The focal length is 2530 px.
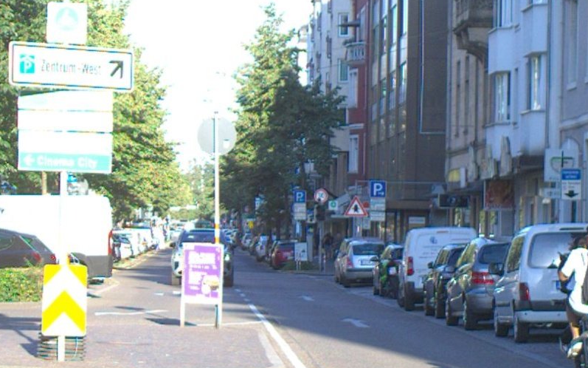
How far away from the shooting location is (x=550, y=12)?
6775 cm

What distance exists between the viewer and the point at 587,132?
63.8m

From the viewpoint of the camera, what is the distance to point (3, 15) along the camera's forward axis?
5097 cm

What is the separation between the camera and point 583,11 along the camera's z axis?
213ft

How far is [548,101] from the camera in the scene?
232ft

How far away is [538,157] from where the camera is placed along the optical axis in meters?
72.6

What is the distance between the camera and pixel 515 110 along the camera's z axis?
76.5m

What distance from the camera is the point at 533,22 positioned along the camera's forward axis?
74518mm
